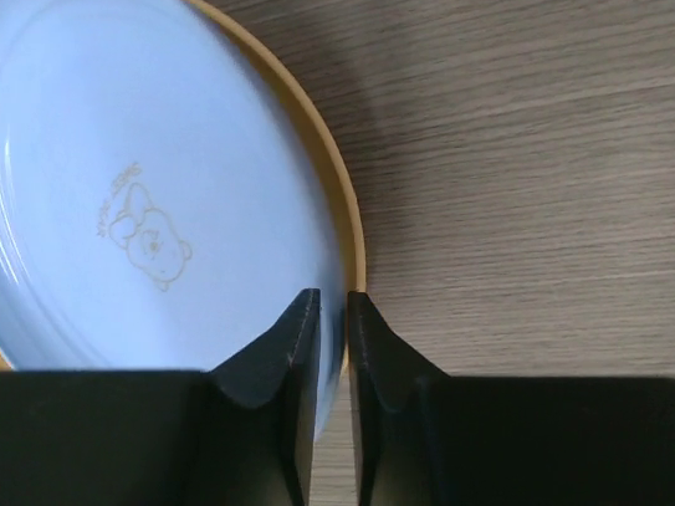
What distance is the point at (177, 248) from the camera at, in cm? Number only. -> 19.5
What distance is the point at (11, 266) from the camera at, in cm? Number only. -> 21.9
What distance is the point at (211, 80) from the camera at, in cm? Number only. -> 16.2
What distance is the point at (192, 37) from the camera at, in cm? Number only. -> 15.5
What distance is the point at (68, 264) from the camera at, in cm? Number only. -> 21.3
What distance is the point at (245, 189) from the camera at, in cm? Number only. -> 17.6
